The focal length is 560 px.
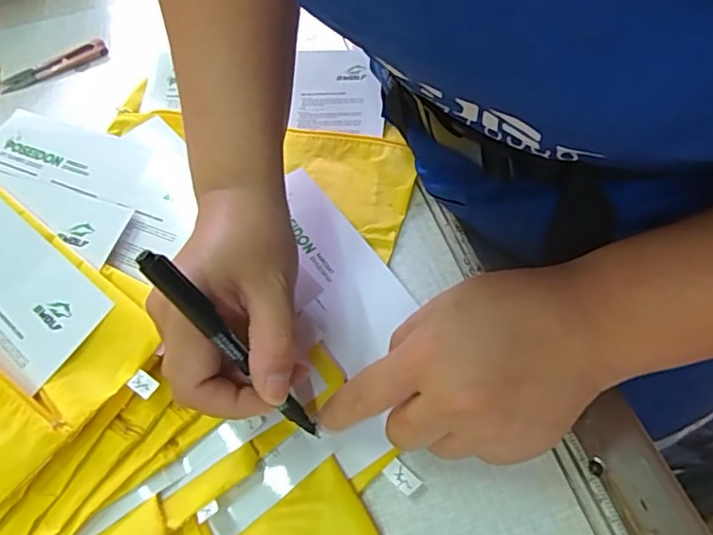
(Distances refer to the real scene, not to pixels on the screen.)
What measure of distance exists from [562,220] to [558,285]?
3.04 inches

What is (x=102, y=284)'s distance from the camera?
0.324 m

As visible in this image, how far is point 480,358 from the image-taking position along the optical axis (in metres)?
0.235

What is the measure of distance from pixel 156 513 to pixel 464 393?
16.0cm

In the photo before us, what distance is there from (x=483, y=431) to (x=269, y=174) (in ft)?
0.535

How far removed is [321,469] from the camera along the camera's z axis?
0.278m

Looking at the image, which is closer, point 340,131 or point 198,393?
point 198,393

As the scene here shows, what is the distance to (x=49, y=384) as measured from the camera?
30.2 cm

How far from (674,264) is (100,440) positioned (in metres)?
0.286

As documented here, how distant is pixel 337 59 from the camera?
0.471m

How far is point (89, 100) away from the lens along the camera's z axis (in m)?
0.525

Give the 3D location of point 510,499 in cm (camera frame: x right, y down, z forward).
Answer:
(7.5, 11.2, 26.9)

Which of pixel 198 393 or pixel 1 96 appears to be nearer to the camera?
pixel 198 393

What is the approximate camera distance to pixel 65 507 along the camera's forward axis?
27.1 cm

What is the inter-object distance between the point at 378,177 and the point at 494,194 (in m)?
0.104

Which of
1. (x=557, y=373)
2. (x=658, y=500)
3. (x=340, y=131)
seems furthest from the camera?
(x=340, y=131)

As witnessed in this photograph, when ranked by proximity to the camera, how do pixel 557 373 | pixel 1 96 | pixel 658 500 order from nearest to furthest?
pixel 557 373 < pixel 658 500 < pixel 1 96

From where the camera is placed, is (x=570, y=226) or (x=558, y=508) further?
(x=570, y=226)

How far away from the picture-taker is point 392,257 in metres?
0.364

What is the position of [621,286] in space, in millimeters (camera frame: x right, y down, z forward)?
(113, 8, 236)

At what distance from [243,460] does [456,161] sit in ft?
0.653

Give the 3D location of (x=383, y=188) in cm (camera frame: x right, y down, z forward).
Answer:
(2.0, -5.7, 39.8)

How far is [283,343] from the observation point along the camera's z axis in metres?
0.248
